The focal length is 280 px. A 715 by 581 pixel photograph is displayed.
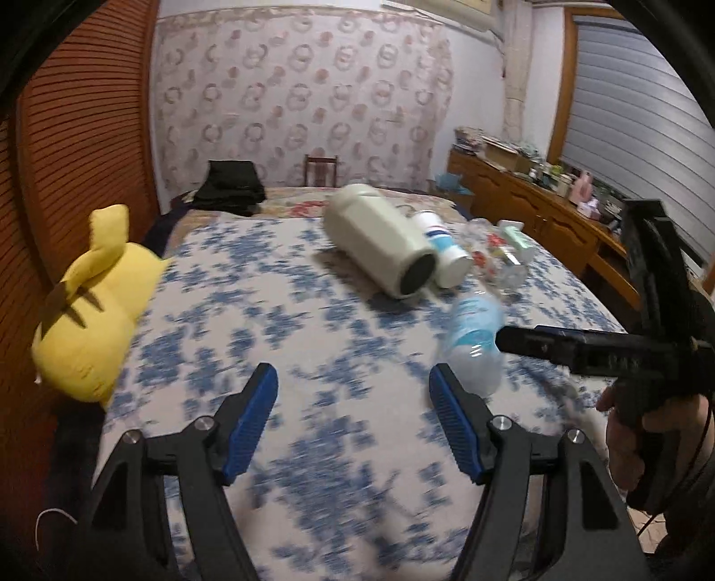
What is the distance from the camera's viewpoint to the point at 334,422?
179mm

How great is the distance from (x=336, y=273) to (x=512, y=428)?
0.27 meters

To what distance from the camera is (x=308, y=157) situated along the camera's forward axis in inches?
72.83

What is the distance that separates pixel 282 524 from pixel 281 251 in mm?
308

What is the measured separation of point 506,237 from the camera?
1.277 ft

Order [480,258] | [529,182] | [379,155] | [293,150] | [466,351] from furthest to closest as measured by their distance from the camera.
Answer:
[379,155]
[293,150]
[529,182]
[480,258]
[466,351]

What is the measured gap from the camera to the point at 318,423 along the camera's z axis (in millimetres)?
177

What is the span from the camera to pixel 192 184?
1.72m

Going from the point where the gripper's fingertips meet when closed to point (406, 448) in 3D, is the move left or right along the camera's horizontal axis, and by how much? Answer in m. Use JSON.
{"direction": "right", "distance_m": 0.036}

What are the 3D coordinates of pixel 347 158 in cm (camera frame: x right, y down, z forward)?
(-6.3, -106.2, 193.1)

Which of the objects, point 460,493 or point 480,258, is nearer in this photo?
point 460,493

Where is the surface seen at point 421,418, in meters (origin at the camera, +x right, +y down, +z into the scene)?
(0.049, 0.091, 0.187)

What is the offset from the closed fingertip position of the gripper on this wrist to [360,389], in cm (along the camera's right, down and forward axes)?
(0.4, 3.7, 7.3)

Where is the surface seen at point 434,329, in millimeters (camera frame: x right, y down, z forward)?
(78, 33, 265)

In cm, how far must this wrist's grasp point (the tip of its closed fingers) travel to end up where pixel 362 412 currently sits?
7.6

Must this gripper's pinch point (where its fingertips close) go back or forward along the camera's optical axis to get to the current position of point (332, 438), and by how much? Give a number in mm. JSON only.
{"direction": "forward", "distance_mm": 39}

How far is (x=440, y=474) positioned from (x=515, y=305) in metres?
0.24

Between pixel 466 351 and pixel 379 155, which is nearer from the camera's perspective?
pixel 466 351

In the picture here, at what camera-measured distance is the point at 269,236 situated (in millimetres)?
379

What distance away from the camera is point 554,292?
0.35 metres

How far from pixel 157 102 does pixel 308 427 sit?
7.541 feet

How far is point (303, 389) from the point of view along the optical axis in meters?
0.20

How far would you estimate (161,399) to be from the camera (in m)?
0.16

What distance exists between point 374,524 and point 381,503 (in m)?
0.02

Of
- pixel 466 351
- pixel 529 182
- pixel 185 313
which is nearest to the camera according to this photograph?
pixel 466 351

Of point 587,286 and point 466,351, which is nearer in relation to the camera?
point 466,351

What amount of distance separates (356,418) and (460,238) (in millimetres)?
296
